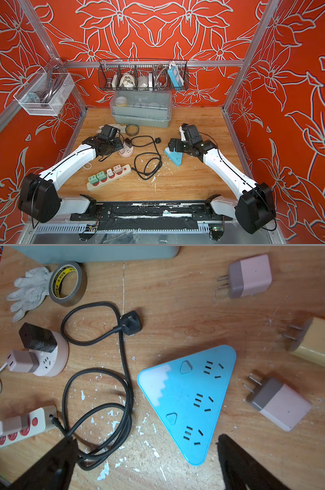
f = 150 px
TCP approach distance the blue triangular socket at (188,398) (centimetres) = 9.3
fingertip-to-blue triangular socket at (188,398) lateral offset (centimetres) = right: 5.6
